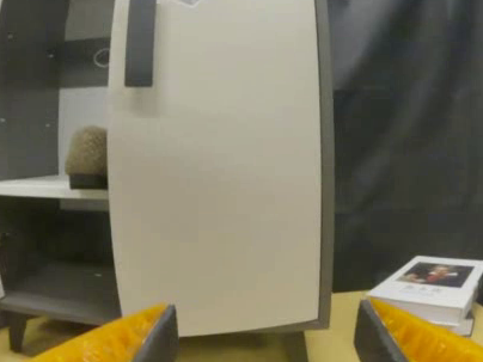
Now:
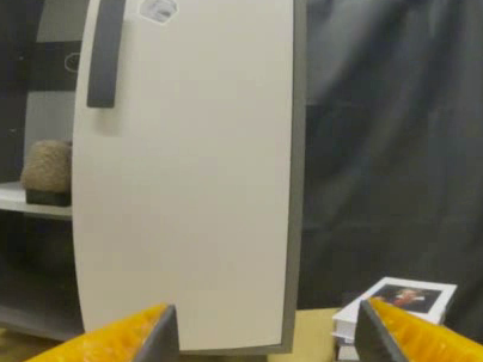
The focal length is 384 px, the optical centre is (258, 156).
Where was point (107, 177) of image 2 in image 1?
[144, 162]
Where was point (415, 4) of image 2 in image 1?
out of view
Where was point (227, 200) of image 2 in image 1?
[262, 178]
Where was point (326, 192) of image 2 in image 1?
[357, 175]
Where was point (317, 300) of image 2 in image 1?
[351, 279]
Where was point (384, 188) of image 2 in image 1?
[413, 170]
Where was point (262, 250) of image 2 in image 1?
[298, 226]
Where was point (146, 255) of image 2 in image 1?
[186, 234]
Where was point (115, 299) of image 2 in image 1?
[157, 279]
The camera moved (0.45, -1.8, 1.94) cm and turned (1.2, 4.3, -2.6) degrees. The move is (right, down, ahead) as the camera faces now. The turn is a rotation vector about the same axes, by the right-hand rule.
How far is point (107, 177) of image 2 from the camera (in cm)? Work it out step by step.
Match in image 1: (144, 162)
Lens distortion: too large to triangulate
Estimated depth: about 38.4 cm
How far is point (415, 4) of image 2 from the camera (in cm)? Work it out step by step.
Match in image 1: out of view, so can't triangulate
Estimated depth: about 102.8 cm
